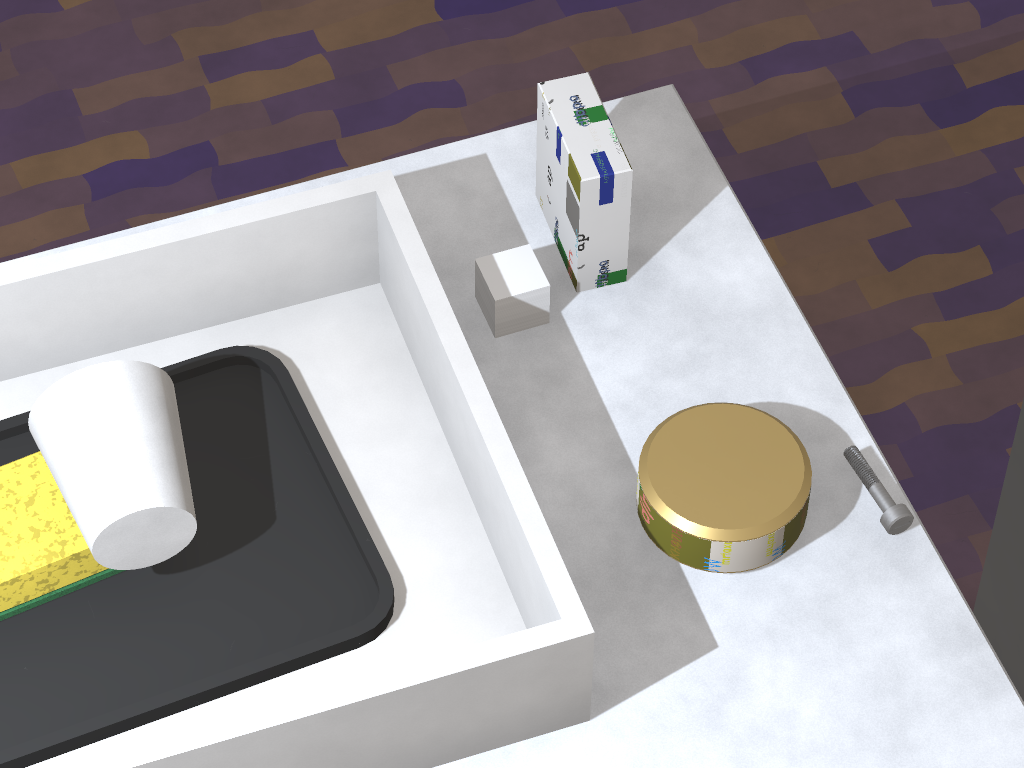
depth reading for the can located at x=723, y=487 ... 1.39 m
pixel x=764, y=686 distance to camera ... 1.36 m
the box located at x=583, y=181 to the can located at x=723, y=487 straight line ... 0.18 m
range to pixel x=40, y=685 ... 1.35 m
the box located at x=583, y=181 distance to camera ... 1.44 m
the bolt located at x=891, y=511 camera distance ... 1.41 m
line length the cup located at x=119, y=460 to pixel x=621, y=654 ... 0.26 m
